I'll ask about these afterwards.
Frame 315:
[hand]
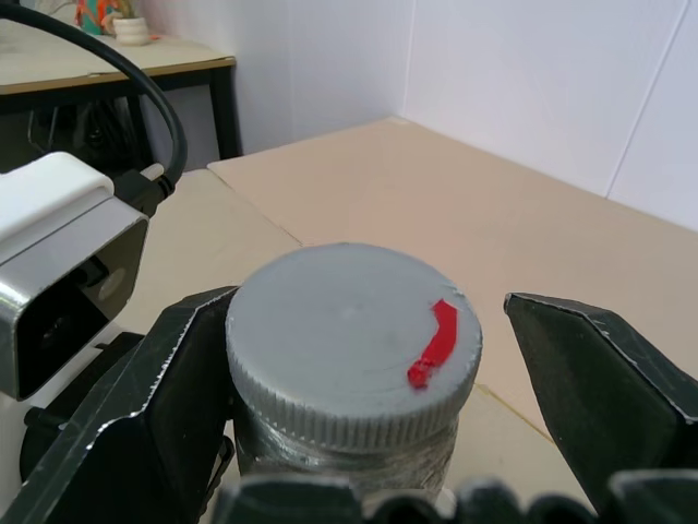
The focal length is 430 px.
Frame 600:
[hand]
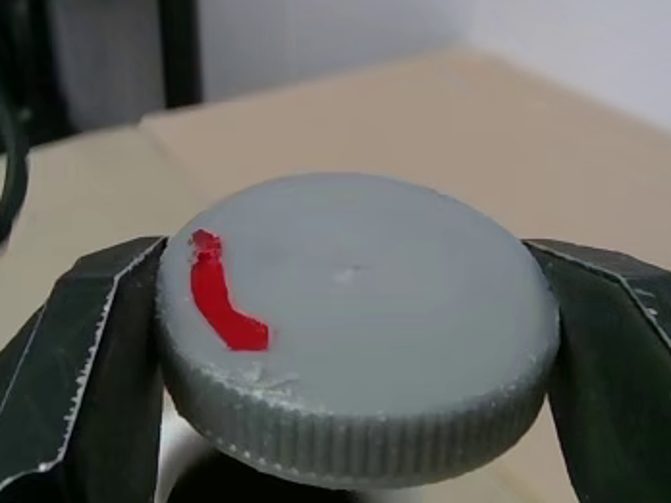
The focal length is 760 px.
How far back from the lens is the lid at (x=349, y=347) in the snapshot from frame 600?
~8cm.
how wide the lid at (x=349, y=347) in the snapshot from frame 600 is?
~4cm.
